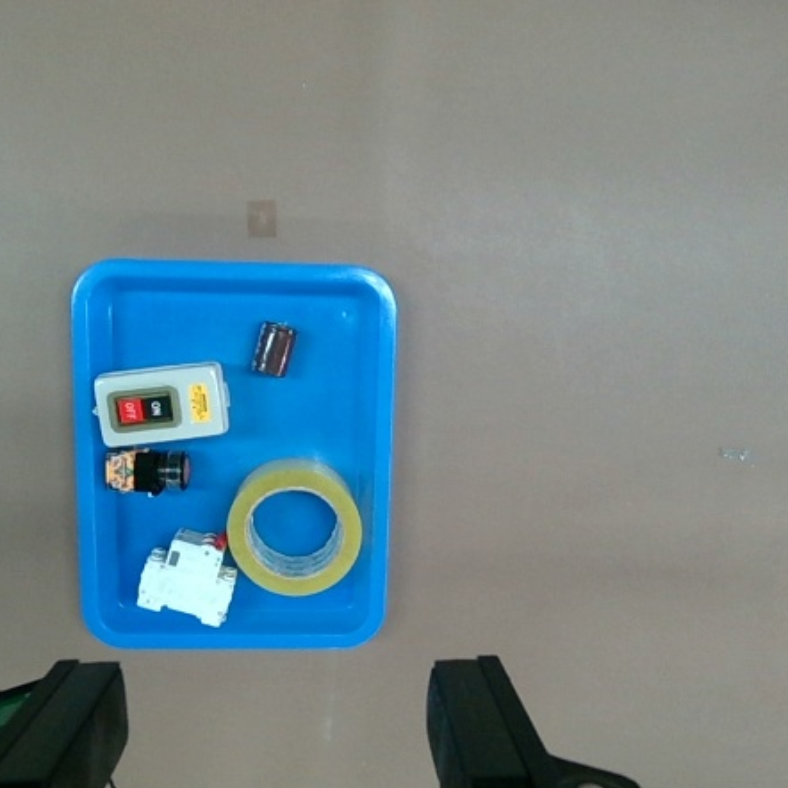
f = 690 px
Before I do anything, I need to know how wide the blue tray near (143, 312) is. Report lengths in m. Tell me briefly.
The blue tray near (143, 312): about 0.264 metres.
Check whether the tape near (277, 571) measures more than 0.27 metres from side to side.
No.
camera to the blue tray near (143, 312) distance pls
Report lengths in m. Answer in a sentence.
The camera is 0.581 metres from the blue tray near (143, 312).
From the camera, how far is the yellow label near (198, 393) (m)? Tell me briefly.
0.546 metres or so.
